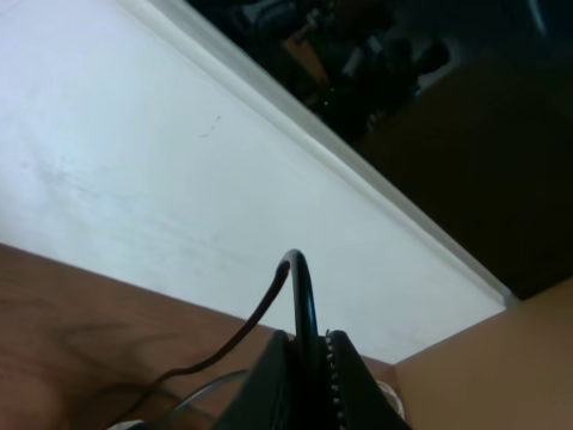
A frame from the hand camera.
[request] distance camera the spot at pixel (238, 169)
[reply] The spot at pixel (238, 169) sits about 48.1 cm away.
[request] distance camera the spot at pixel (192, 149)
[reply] The spot at pixel (192, 149) sits about 44.9 cm away.
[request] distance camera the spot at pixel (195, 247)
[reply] The spot at pixel (195, 247) sits about 57.7 cm away.
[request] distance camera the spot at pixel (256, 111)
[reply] The spot at pixel (256, 111) sits about 42.6 cm away.
